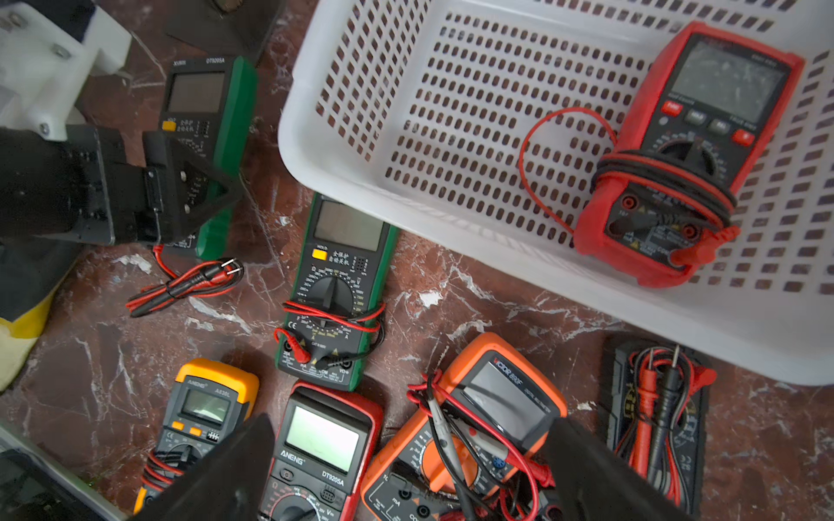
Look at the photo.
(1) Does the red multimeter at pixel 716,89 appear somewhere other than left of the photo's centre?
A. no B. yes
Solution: B. yes
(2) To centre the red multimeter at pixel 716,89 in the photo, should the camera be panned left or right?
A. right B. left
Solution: A. right
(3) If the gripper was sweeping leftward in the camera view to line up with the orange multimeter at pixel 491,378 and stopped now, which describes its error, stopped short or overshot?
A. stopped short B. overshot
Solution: B. overshot
